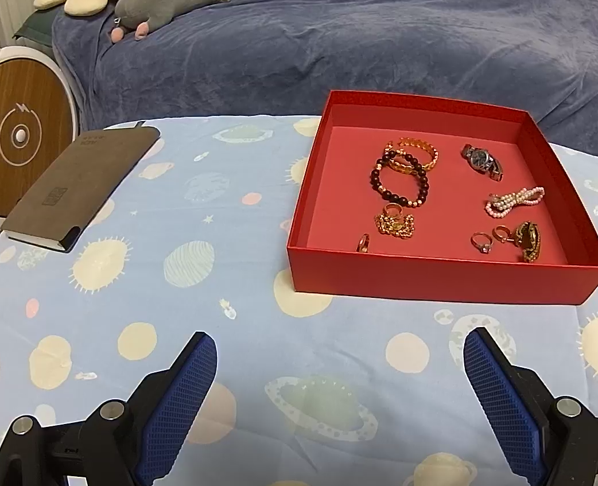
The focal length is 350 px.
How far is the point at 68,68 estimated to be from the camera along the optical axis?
857 millimetres

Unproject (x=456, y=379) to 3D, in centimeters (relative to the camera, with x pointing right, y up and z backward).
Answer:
(10.1, -9.0, -20.4)

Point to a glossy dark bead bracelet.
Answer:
(398,186)

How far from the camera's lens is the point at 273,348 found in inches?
9.28

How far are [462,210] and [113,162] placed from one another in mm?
400

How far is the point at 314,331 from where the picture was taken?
0.24 metres

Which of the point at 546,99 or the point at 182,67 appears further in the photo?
the point at 182,67

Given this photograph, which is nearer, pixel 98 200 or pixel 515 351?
pixel 515 351

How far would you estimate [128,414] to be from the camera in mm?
68

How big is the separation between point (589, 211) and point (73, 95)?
1279mm

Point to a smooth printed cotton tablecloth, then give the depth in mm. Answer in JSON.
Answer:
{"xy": [236, 332], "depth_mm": 246}

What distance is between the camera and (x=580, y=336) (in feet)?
0.67

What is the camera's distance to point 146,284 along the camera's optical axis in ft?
0.93

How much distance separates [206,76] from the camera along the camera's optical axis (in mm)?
836

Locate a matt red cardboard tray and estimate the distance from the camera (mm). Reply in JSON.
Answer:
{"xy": [445, 285], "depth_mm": 227}

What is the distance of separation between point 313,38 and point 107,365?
0.80 metres

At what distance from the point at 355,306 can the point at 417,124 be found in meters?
0.25

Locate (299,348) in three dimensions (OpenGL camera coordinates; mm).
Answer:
(0, -71, -234)

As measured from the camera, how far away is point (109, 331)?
253 millimetres

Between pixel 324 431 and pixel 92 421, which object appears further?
pixel 324 431
